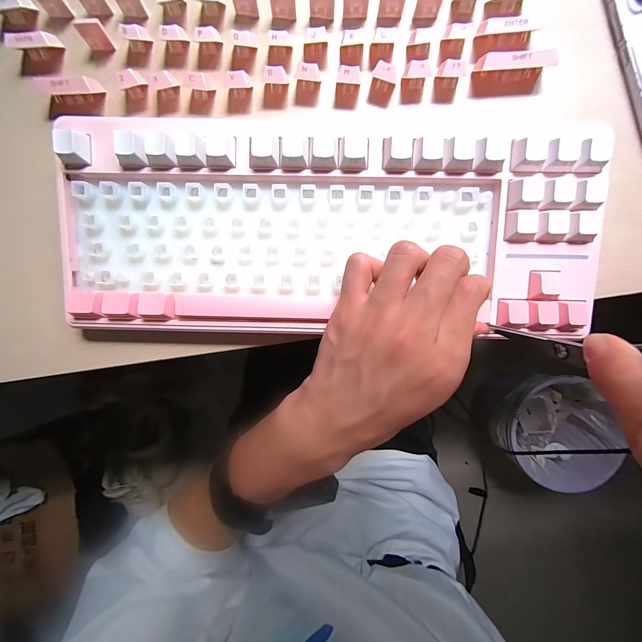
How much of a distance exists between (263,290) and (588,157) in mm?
215

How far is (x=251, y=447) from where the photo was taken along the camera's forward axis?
19.4 cm

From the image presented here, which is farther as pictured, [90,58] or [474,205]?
[90,58]

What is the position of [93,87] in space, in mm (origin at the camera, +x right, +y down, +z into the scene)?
(-162, -167, 200)

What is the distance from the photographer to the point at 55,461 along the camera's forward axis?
74.4 centimetres

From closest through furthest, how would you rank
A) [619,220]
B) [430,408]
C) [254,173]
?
1. [430,408]
2. [254,173]
3. [619,220]

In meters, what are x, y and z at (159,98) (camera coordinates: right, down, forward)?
(-0.120, -0.164, 0.208)

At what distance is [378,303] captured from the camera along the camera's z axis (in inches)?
6.04

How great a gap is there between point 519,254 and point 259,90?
0.716 ft

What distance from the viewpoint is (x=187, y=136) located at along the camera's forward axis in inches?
6.74

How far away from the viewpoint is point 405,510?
1.132ft

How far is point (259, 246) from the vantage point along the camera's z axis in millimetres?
191

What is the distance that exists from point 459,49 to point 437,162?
0.106 meters

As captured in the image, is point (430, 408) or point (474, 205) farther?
point (474, 205)

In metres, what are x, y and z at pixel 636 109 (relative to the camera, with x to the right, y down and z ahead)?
(0.219, -0.147, 0.195)

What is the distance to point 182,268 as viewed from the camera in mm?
193

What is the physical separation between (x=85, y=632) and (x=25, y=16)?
434 mm

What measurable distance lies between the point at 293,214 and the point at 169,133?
0.087 meters

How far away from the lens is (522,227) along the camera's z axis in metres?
0.174

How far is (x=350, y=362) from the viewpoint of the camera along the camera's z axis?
0.519 feet

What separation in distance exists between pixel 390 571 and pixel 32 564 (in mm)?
1044

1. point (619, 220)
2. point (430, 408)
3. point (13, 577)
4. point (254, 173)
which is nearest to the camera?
point (430, 408)

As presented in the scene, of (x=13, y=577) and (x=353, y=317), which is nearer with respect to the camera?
(x=353, y=317)
